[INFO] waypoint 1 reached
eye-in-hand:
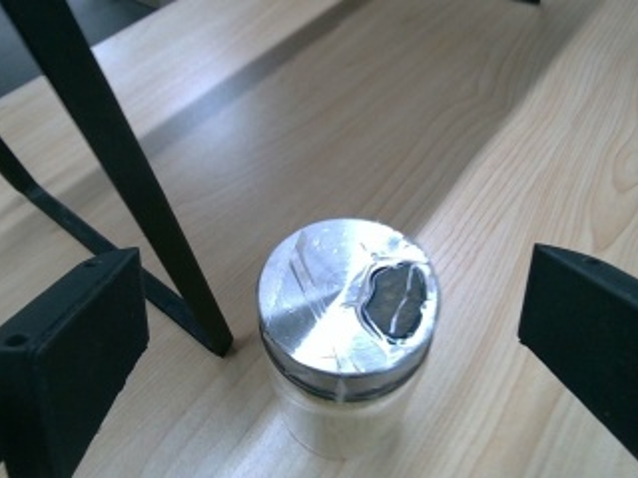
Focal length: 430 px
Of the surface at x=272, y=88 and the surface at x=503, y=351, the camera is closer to the surface at x=503, y=351.
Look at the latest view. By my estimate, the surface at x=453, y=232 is 29 cm from the camera.
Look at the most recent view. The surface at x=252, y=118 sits 37 cm from the camera.
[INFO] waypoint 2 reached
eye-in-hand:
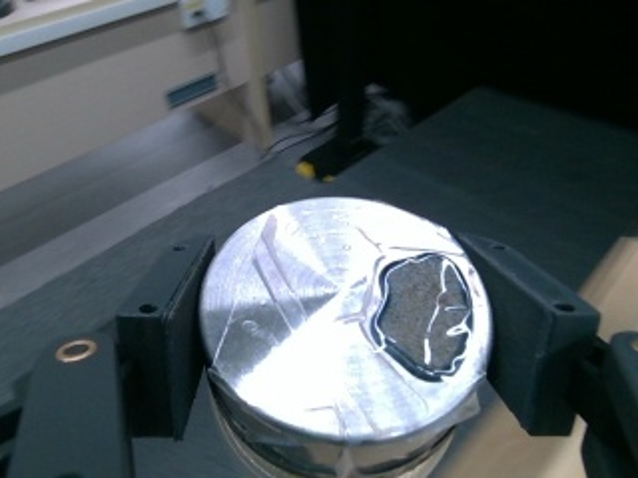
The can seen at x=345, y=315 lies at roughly 8 cm from the camera.
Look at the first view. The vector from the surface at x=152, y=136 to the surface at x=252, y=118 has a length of 9 cm.
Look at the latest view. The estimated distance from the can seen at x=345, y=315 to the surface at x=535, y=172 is 36 cm.
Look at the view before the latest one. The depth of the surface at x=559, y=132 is 36 cm.
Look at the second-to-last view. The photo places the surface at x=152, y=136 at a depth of 35 cm.
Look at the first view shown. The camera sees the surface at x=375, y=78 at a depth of 41 cm.
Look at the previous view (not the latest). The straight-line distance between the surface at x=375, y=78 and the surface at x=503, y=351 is 28 cm.
